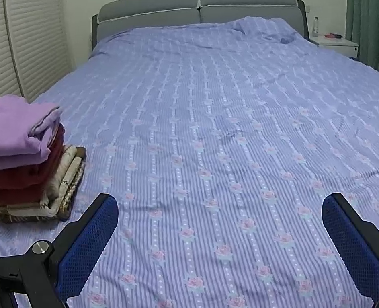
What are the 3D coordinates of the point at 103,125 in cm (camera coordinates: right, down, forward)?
(-24.0, -7.4, 66.1)

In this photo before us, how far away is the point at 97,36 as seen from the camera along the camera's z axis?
6.015 feet

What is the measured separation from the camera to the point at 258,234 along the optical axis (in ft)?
1.177

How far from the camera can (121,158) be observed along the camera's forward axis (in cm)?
53.5

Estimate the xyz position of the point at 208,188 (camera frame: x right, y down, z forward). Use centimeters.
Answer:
(3.3, 6.3, 44.7)

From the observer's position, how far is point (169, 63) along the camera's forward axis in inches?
43.77

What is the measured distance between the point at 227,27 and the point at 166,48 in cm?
54.4

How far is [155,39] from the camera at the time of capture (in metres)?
1.514

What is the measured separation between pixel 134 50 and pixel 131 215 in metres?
1.262

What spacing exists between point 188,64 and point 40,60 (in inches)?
58.06

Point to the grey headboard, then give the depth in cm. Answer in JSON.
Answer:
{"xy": [199, 7], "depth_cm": 178.4}

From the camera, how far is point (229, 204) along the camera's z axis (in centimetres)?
41.3

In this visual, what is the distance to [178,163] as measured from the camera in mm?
506

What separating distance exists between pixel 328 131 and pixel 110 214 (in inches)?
22.42

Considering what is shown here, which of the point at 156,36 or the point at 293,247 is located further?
the point at 156,36

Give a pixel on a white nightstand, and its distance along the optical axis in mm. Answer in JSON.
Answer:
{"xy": [337, 45], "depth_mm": 1856}

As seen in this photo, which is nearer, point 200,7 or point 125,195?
point 125,195

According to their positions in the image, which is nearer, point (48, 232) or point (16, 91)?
point (48, 232)

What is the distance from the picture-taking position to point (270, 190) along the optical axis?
1.370 ft

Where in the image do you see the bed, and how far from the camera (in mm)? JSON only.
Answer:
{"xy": [243, 133], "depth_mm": 559}
